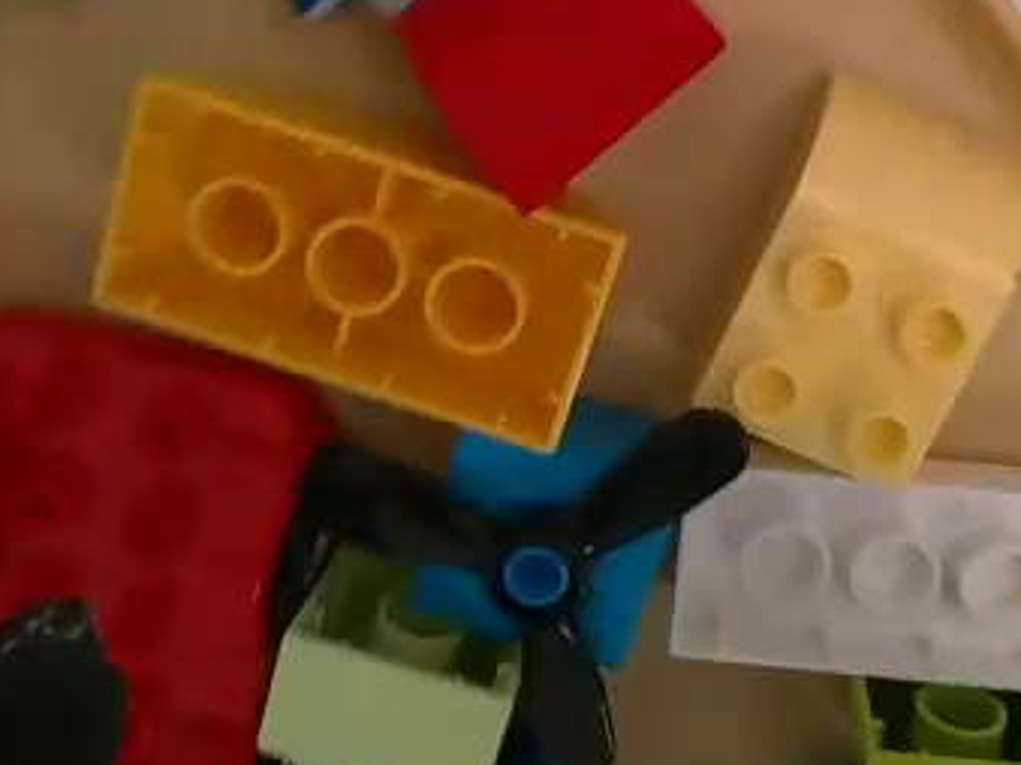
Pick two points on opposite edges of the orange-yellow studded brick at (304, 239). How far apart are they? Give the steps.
Actual size ≈ 6.6 cm
Edge pixels: (116, 177), (596, 337)
Apparent size = √((596 - 116)² + (337 - 177)²) = 506 px
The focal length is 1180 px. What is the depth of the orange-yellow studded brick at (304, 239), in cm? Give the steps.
Depth = focal length · actual size / apparent size = 1180 · 6.6 / 506 = 15.4 cm
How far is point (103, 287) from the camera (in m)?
0.155
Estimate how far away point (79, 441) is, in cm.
16.2
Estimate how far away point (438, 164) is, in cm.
15.3
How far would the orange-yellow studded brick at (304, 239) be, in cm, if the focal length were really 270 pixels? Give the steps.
Depth = focal length · actual size / apparent size = 270 · 6.6 / 506 = 3.5 cm
